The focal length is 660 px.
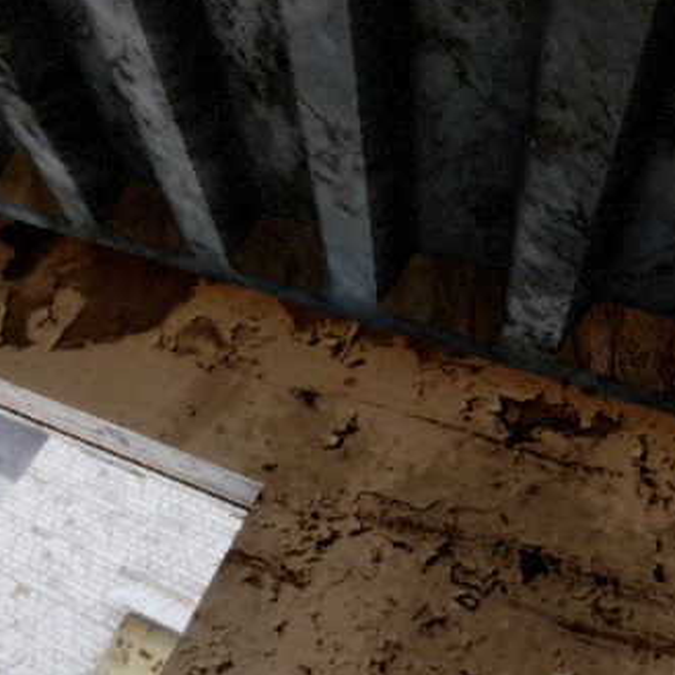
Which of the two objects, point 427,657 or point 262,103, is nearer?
point 427,657

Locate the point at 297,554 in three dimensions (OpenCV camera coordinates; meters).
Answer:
(-0.10, 0.56, 1.65)

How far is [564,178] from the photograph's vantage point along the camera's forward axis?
4.45 ft

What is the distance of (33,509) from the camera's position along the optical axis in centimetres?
2271

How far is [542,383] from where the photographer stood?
187cm

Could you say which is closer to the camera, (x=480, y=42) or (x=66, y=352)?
(x=480, y=42)

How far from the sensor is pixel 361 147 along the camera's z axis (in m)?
1.53

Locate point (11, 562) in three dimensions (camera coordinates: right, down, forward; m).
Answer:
(-10.97, 7.64, 21.60)

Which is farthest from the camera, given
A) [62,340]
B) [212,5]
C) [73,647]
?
[73,647]

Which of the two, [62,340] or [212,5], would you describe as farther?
[62,340]

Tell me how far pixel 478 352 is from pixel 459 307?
15 cm

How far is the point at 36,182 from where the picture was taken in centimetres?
246

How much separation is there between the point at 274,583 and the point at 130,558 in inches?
857

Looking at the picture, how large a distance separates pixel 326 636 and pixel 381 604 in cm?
16

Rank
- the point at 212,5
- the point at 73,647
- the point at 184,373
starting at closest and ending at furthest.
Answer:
the point at 212,5
the point at 184,373
the point at 73,647

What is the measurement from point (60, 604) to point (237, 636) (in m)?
22.3

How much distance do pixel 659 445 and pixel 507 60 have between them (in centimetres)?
104

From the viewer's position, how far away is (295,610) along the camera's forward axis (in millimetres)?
1567

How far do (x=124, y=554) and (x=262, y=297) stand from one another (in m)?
21.6

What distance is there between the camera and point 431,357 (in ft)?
6.46

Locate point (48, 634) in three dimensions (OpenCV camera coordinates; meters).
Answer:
(-9.11, 9.41, 19.99)

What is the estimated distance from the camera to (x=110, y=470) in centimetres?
2331

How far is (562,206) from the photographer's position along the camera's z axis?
55.5 inches
